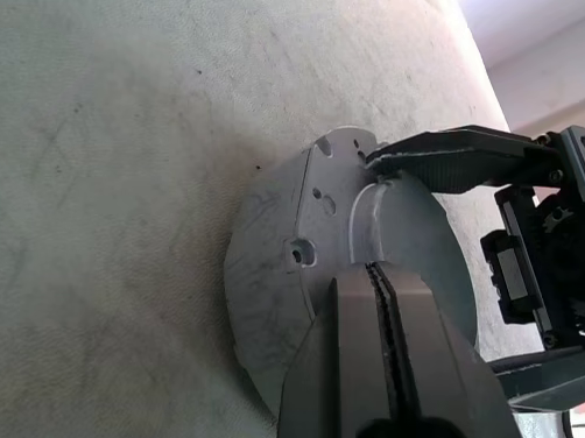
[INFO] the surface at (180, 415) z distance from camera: 9.3 centimeters
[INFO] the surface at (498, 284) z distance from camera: 16.9 centimeters
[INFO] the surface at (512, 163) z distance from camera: 14.8 centimeters
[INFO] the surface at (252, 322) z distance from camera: 9.9 centimeters
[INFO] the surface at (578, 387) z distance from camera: 12.3 centimeters
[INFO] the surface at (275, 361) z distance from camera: 9.6 centimeters
